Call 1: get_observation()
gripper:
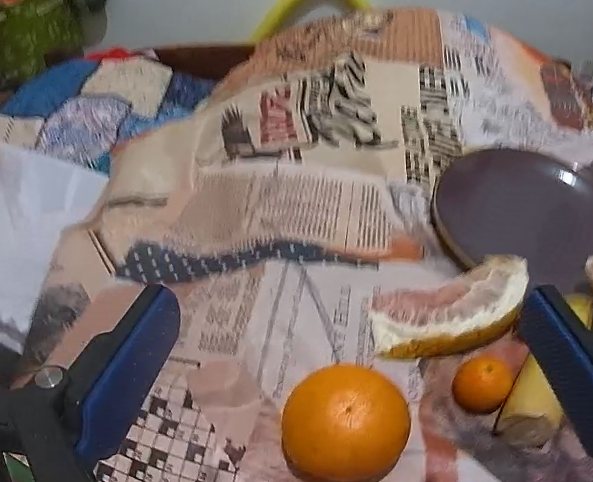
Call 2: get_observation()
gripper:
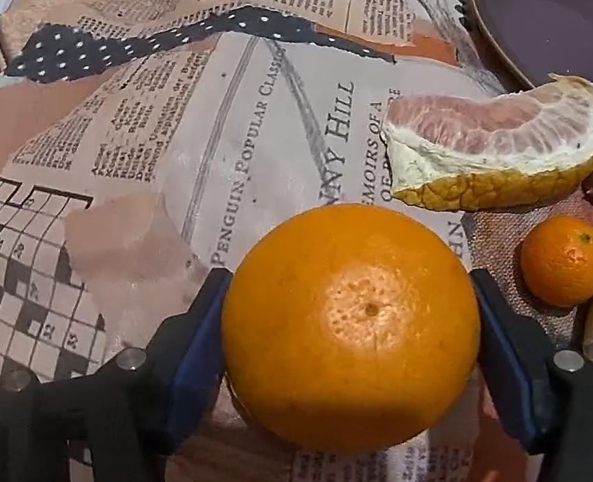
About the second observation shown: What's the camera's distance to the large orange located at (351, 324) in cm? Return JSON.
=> {"estimate_cm": 8.3}
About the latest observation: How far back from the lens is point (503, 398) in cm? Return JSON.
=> {"estimate_cm": 7.8}
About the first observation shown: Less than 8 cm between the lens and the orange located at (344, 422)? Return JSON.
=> {"estimate": false}
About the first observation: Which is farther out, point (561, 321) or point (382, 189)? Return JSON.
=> {"estimate": "point (382, 189)"}
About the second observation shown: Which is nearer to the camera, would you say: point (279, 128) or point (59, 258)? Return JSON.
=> {"estimate": "point (59, 258)"}
